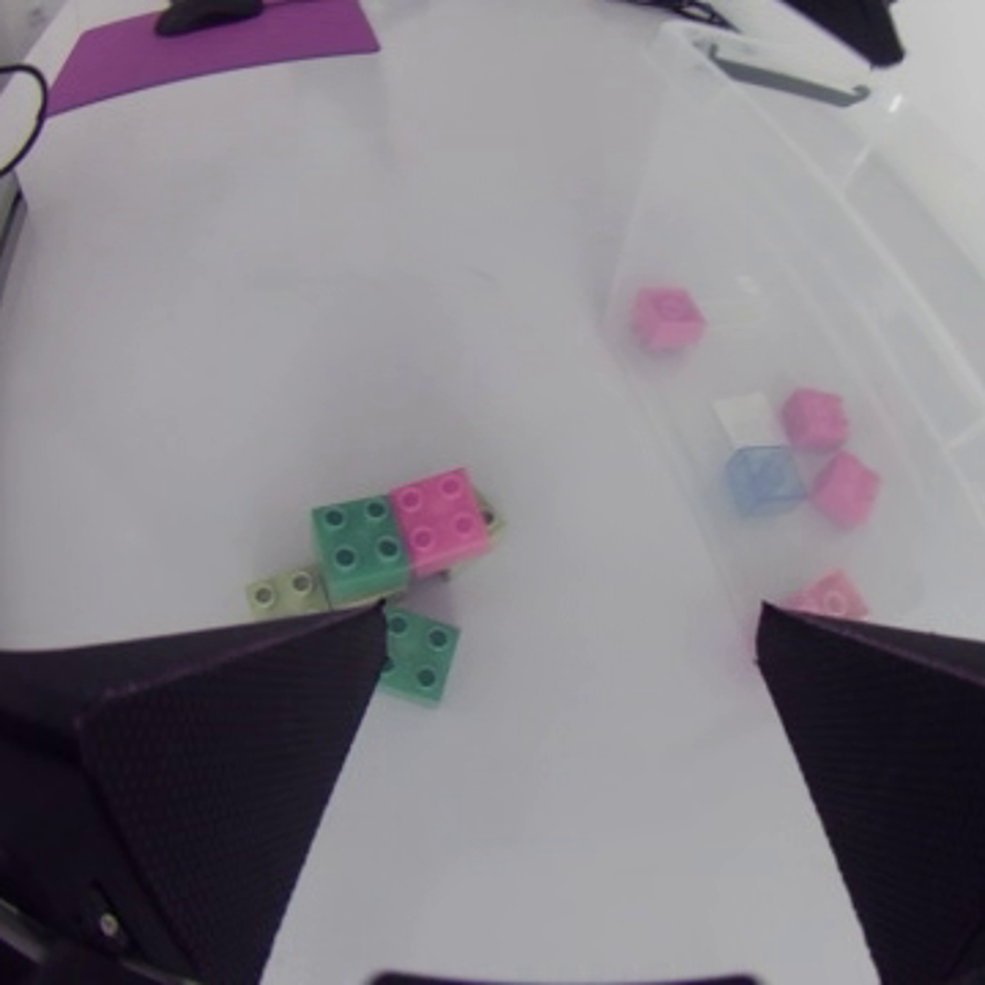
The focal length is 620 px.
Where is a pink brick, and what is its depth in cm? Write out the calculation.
Pixel: (436, 510)
Edge pixels: (428, 480), (454, 564)
Size in the image = sqrt((454 - 428)^2 + (564 - 480)^2) = 88 px
Physical size ≈ 3.4 cm
Depth = focal length * physical size / size in the image = 620 * 3.4 / 88 = 24.0 cm
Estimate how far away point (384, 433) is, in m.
0.285
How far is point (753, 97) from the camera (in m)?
0.269
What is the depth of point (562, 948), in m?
0.190
